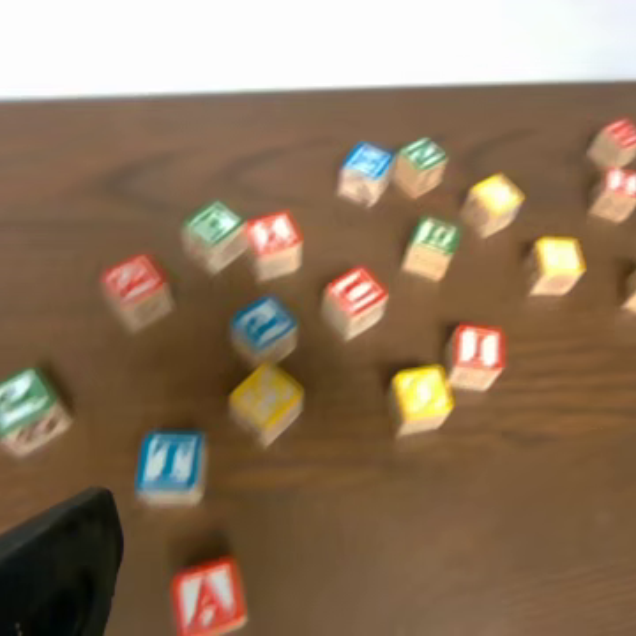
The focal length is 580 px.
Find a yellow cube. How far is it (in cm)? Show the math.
Location: (421, 391)
Edges: (393, 404), (450, 394)
Size in pixels = √((450 − 393)² + (404 − 394)²) = 58 px
Physical size ≈ 3.5 cm
Distance = focal length × physical size / size in pixels = 580 × 3.5 / 58 = 35.0 cm
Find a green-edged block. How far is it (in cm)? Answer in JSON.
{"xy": [426, 156], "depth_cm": 45.2}
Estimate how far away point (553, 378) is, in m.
0.40
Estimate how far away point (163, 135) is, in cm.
45.9
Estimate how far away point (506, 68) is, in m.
0.55
